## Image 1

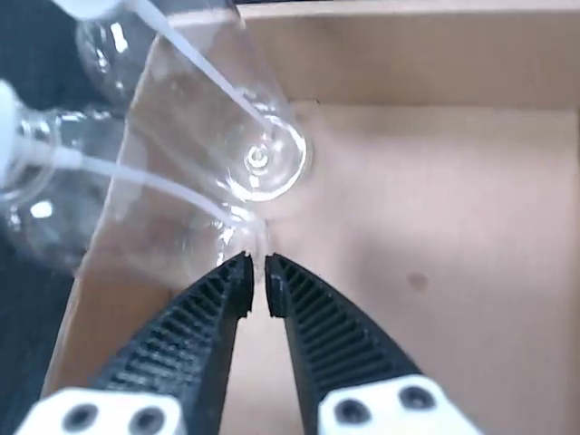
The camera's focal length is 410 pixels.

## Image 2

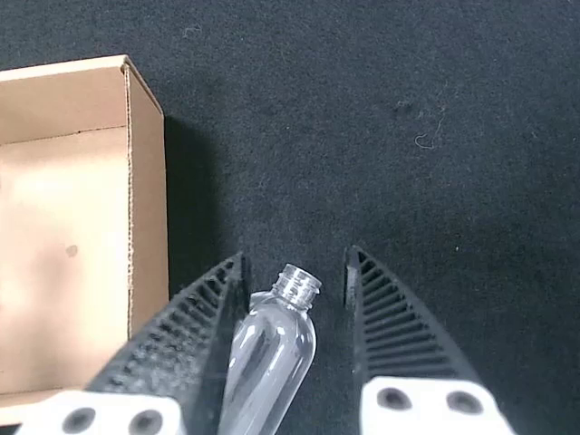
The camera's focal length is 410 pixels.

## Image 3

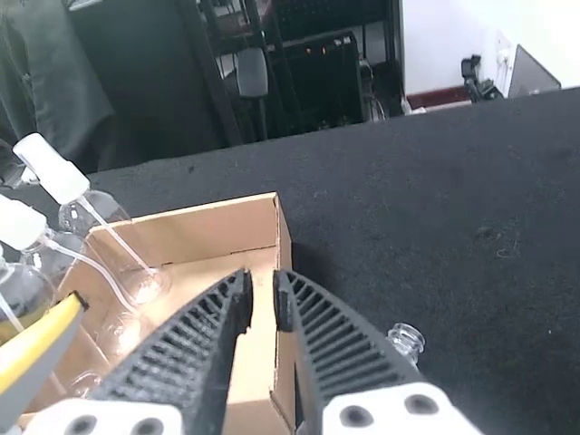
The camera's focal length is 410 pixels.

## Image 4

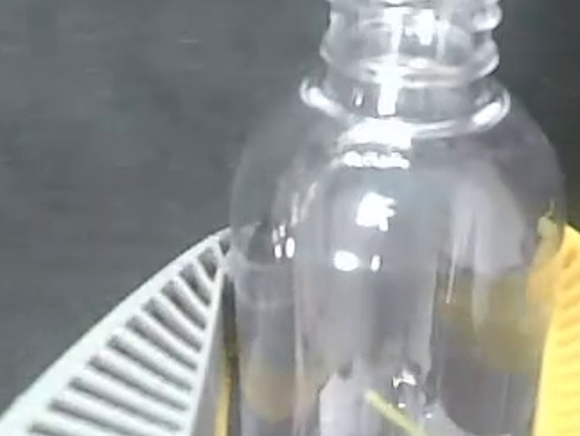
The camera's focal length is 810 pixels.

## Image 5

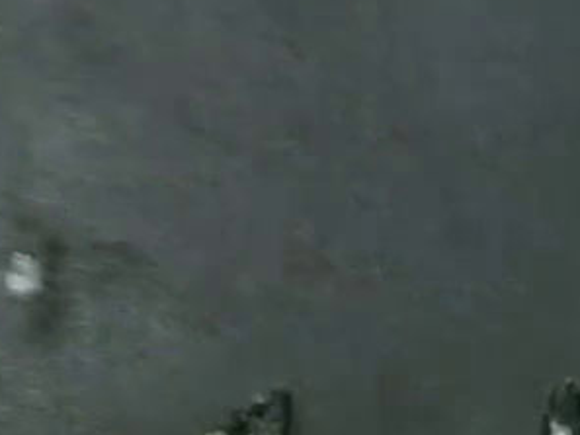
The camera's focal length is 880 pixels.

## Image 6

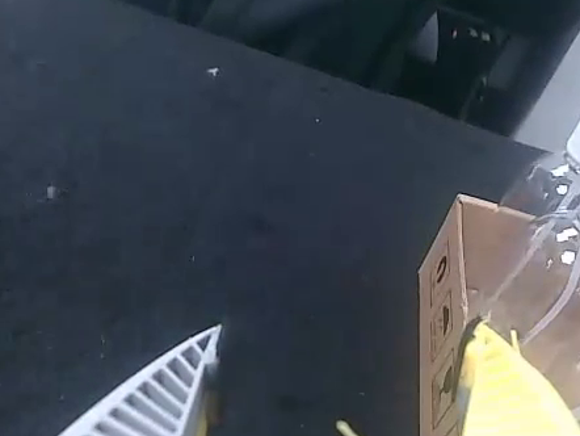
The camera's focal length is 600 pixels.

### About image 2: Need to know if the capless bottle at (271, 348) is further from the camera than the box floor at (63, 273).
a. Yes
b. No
b

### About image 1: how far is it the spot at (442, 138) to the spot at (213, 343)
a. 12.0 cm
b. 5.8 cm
a

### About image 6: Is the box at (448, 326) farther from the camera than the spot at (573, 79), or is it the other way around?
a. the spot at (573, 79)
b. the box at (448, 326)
a

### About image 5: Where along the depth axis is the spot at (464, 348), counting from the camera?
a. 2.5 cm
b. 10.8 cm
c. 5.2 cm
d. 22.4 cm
d

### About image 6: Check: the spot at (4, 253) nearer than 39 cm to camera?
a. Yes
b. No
a

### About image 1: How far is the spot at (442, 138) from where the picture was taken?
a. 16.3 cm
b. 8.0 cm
a

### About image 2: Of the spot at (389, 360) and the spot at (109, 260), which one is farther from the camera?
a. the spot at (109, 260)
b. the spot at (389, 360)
a

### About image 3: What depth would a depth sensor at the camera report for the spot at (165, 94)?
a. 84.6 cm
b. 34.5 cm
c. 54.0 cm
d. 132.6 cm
c

